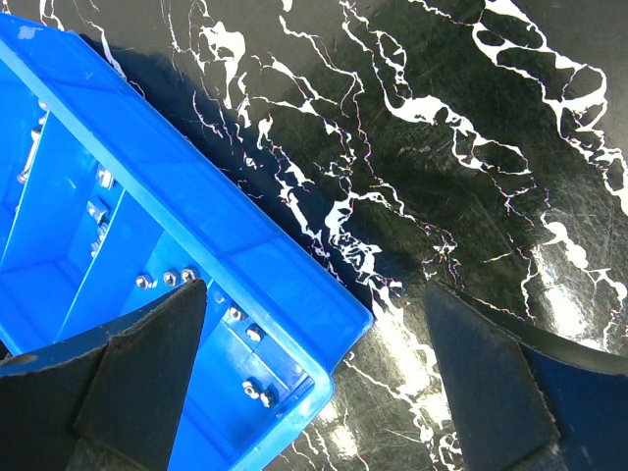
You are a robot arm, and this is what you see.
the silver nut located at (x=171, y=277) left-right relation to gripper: left
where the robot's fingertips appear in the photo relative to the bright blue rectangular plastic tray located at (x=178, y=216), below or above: below
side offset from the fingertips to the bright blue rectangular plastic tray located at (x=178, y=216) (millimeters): left: 70
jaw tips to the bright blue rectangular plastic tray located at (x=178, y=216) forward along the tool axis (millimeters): 56
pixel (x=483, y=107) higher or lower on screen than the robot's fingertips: higher
